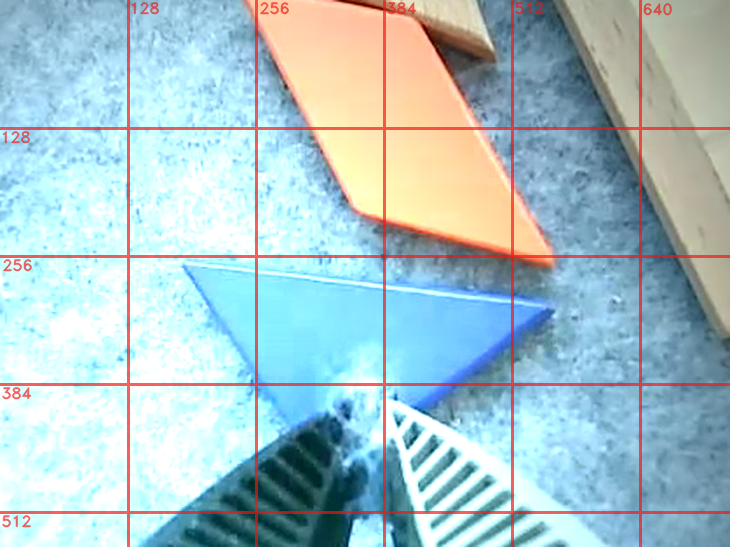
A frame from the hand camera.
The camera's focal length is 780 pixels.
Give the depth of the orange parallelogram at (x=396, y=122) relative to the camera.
13.6 centimetres
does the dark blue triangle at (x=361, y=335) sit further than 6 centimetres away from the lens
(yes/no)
yes
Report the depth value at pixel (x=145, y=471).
14.9 centimetres
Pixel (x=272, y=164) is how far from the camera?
15.1 centimetres
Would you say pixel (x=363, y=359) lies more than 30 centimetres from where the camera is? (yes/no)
no
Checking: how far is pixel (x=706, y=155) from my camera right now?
12.3 centimetres
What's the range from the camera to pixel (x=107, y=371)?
15.4 centimetres
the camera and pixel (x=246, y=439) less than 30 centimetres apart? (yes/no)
yes
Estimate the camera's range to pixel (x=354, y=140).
13.7 centimetres
